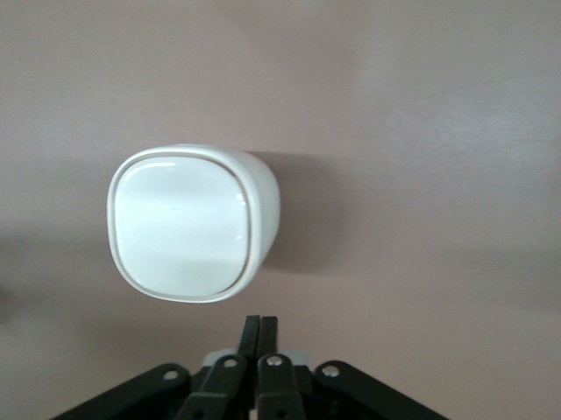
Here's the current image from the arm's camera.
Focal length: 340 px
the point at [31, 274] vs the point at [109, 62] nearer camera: The point at [109, 62].
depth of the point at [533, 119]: 0.337 meters.
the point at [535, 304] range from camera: 0.367 meters.
